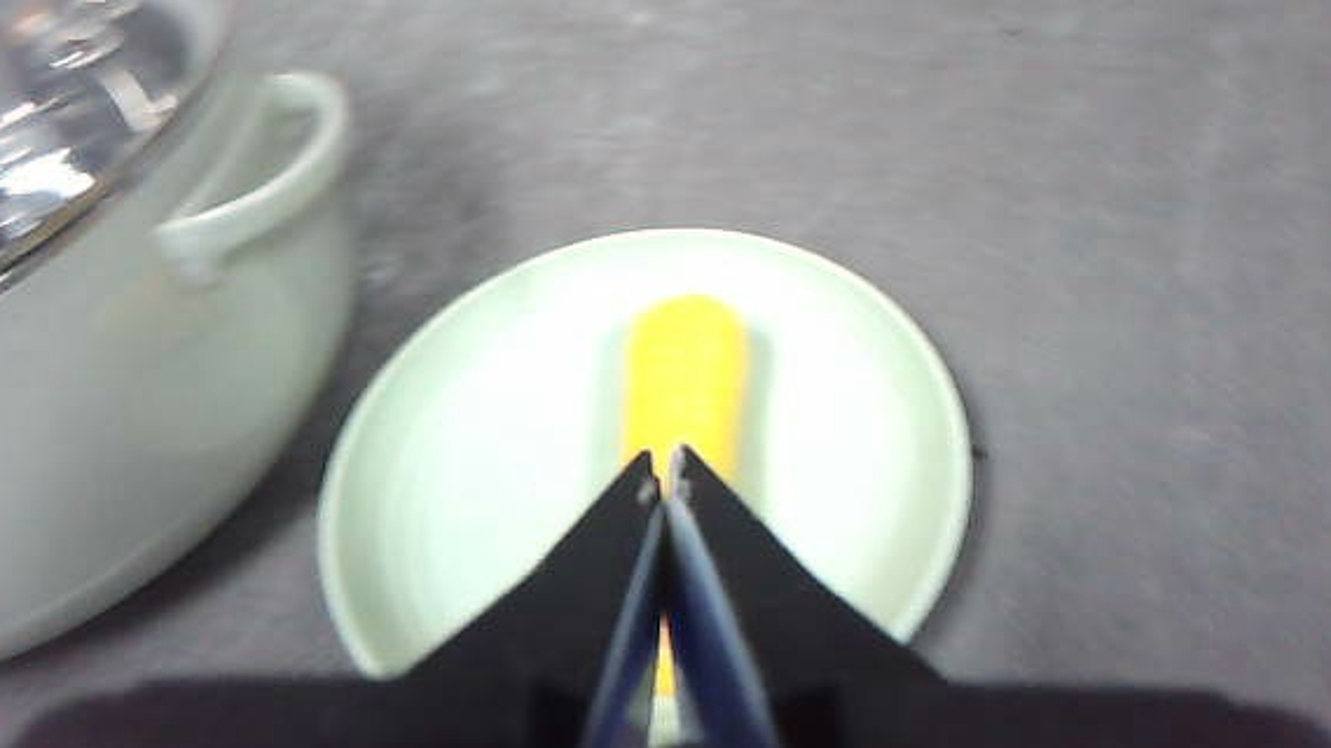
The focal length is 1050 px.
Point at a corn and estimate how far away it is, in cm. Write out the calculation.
Location: (686, 372)
Endpoints: (627, 389), (742, 395)
Size in pixels = sqrt((742 - 627)**2 + (395 - 389)**2) = 115 px
Actual size ~ 3.7 cm
Depth = focal length * actual size / size in pixels = 1050 * 3.7 / 115 = 33.8 cm
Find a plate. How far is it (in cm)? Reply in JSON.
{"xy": [464, 461], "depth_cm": 36.3}
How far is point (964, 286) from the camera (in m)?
0.396
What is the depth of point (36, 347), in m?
0.268
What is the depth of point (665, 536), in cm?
11.1
